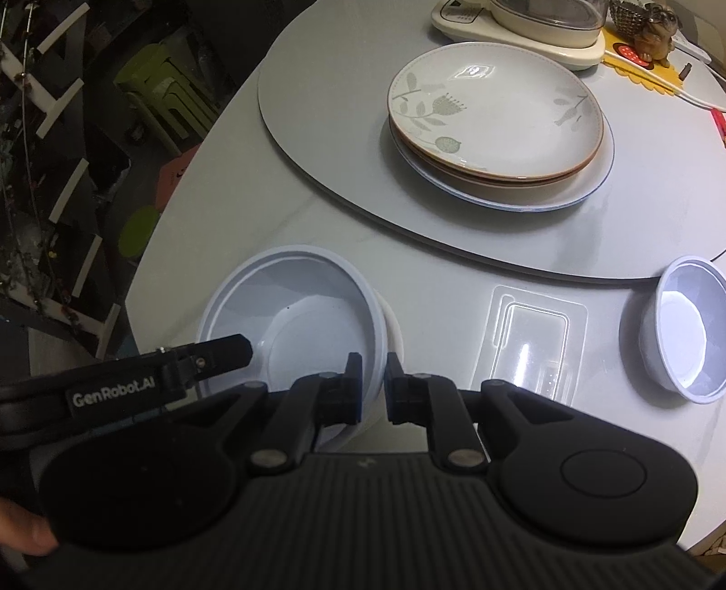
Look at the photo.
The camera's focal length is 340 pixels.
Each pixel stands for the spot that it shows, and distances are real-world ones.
Query: Tell me how far it is between point <408, 300> and point <476, 31>.
Result: Approximately 329 mm.
Query: Could you estimate how far point <408, 300> is from the camera?
Result: Around 267 mm.
Query: Could you estimate how far point <122, 264> is from the camera?
Result: I'd say 1351 mm.
Query: How far does point <122, 264> sit from point <237, 120>?
Result: Around 1408 mm, point to point.
Query: Need to know the nearer one: point <188, 528> or point <237, 120>.
Result: Point <188, 528> is closer to the camera.
